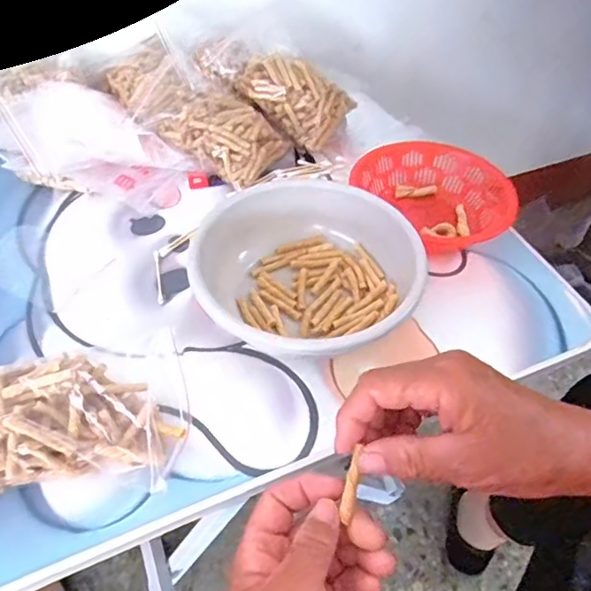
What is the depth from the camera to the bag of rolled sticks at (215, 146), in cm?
60.7
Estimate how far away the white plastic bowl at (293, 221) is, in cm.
46.2
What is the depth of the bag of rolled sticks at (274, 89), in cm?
63.1
